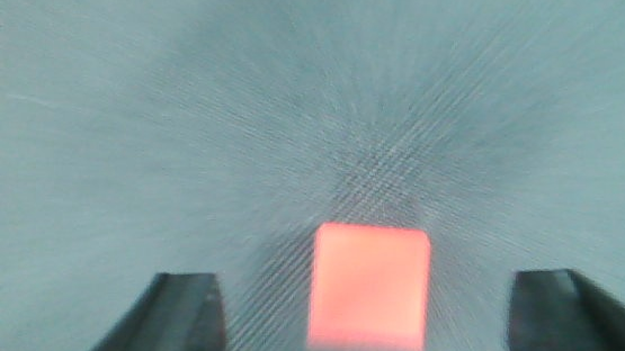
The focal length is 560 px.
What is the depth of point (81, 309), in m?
0.213
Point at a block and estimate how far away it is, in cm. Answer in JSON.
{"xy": [371, 289], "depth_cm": 18.6}
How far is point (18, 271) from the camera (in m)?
0.214
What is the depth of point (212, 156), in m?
0.219
